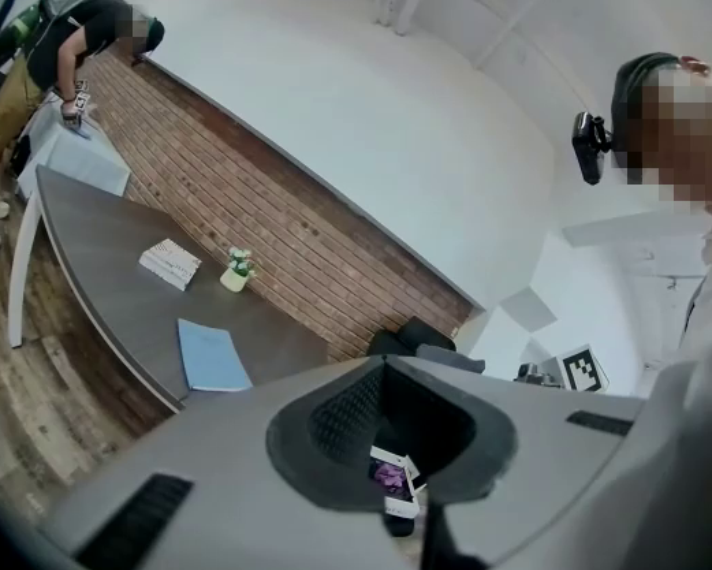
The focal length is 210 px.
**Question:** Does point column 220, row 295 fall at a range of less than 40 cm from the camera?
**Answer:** Nope

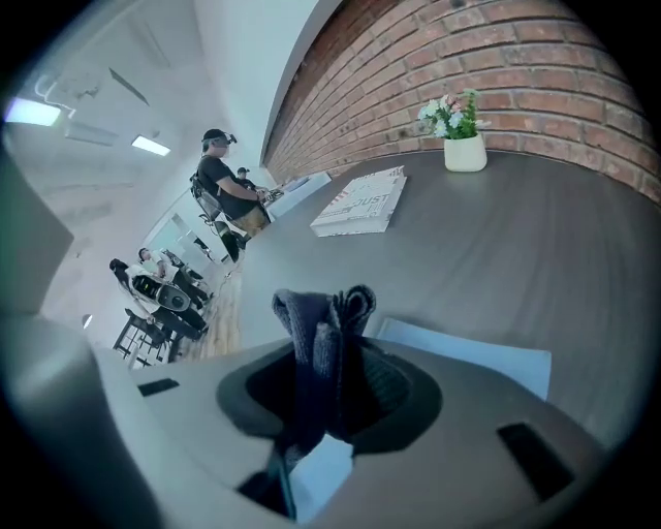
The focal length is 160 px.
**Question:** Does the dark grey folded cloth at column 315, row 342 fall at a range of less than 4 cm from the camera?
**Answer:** Nope

